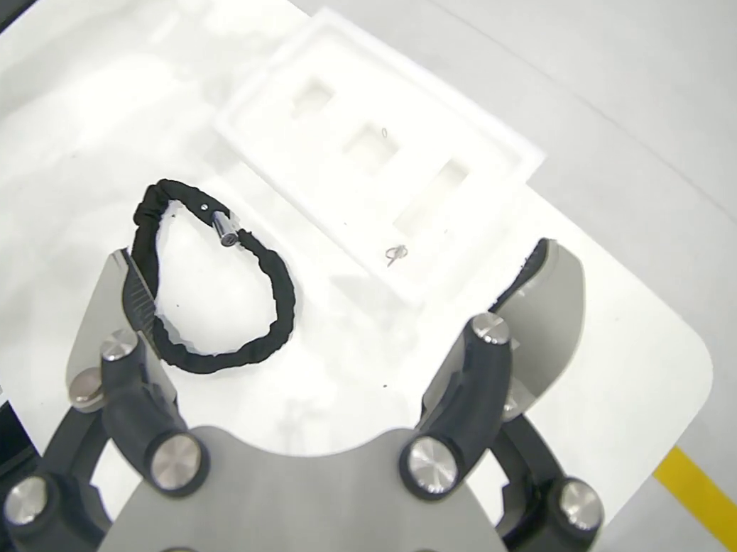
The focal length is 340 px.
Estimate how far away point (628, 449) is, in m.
0.298
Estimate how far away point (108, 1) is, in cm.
49.0
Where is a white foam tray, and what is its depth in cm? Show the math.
Position in the image: (375, 148)
Edges: (270, 59), (483, 236)
Span in the image = √((483 - 270)² + (236 - 59)²) = 277 px
True span ≈ 30.2 cm
Distance from the camera = focal length · true span / span in the image = 340 · 30.2 / 277 = 37.1 cm
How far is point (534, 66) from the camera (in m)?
1.045
